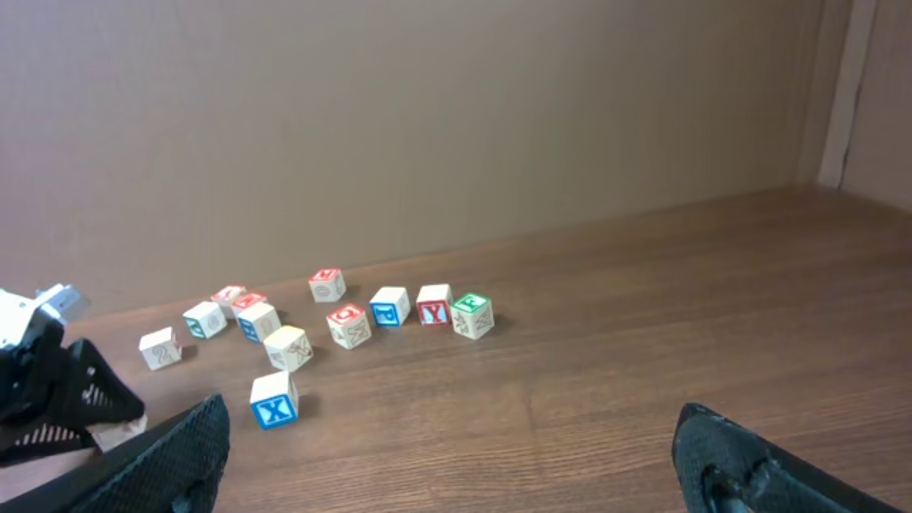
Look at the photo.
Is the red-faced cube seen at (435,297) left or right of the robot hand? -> Left
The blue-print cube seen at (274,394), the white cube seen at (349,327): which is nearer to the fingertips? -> The blue-print cube
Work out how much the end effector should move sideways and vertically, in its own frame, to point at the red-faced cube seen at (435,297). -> Left by 0.019 m and down by 0.159 m
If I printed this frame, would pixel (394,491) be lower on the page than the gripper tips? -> Yes
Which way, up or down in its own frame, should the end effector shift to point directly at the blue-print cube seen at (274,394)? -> Down
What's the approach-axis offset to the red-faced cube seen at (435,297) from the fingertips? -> 0.332 m
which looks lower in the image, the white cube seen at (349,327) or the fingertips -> The fingertips
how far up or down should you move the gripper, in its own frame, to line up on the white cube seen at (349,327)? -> Down by 0.181 m
